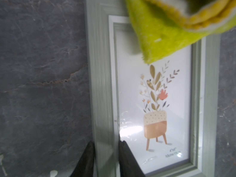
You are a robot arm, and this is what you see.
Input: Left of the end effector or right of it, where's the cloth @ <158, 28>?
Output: right
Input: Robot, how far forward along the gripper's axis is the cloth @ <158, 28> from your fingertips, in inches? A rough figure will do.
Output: 1
